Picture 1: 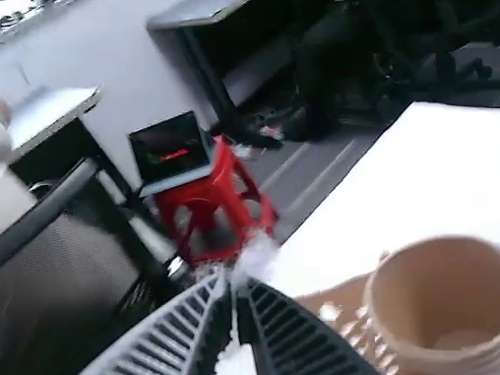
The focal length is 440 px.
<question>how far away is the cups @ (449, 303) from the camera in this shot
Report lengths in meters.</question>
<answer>About 0.26 m</answer>
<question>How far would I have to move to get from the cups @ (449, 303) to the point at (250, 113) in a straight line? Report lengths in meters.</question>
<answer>About 1.99 m</answer>
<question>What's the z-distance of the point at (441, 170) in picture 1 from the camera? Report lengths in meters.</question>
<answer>About 0.53 m</answer>
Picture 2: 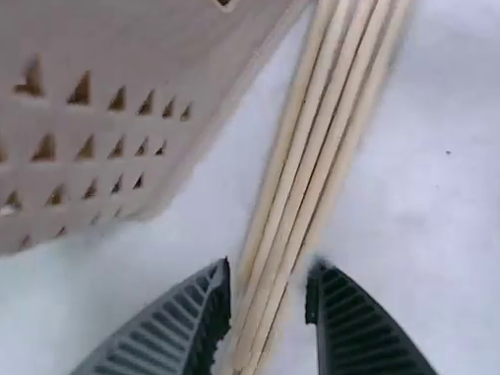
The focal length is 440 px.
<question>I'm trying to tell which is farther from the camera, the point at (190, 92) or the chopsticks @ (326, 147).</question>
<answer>The chopsticks @ (326, 147)</answer>
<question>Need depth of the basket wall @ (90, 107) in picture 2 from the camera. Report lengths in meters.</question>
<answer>About 0.12 m</answer>
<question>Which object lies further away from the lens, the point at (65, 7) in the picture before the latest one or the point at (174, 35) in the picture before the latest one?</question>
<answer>The point at (174, 35) in the picture before the latest one</answer>
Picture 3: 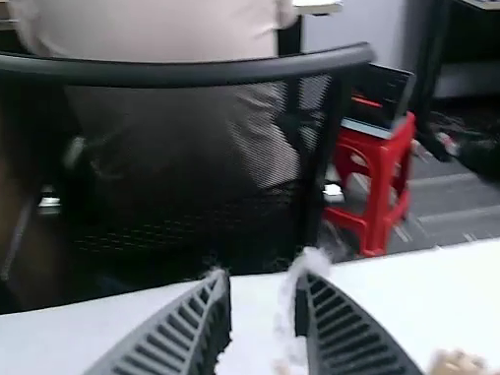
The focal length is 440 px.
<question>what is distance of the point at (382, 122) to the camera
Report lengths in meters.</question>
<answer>About 1.39 m</answer>
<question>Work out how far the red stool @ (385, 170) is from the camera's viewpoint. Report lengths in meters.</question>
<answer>About 1.39 m</answer>
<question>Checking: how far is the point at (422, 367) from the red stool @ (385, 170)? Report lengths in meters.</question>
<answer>About 1.06 m</answer>
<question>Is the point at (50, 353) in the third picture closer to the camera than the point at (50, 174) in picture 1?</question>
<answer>Yes</answer>
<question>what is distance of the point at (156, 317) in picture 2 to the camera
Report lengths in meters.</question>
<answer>About 0.11 m</answer>
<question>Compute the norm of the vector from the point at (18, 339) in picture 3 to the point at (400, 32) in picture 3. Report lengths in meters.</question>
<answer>About 2.04 m</answer>
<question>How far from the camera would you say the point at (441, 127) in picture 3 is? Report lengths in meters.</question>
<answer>About 2.22 m</answer>
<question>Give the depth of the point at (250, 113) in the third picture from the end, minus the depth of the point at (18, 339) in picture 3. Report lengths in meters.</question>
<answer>1.79 m</answer>
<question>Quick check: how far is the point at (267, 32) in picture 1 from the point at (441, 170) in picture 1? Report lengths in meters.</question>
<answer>About 1.70 m</answer>
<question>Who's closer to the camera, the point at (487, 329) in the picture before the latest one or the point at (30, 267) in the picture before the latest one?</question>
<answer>The point at (487, 329) in the picture before the latest one</answer>
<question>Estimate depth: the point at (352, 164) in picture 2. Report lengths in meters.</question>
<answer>About 0.18 m</answer>
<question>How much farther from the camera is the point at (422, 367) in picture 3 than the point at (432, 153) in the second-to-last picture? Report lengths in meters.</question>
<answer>0.21 m</answer>
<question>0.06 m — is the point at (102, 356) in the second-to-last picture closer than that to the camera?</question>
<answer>No</answer>
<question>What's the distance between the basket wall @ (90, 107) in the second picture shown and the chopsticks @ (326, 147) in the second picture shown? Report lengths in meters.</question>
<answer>About 0.10 m</answer>
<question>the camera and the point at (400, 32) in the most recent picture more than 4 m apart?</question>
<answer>No</answer>
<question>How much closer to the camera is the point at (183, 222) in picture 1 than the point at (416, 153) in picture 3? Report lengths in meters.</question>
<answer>0.48 m</answer>
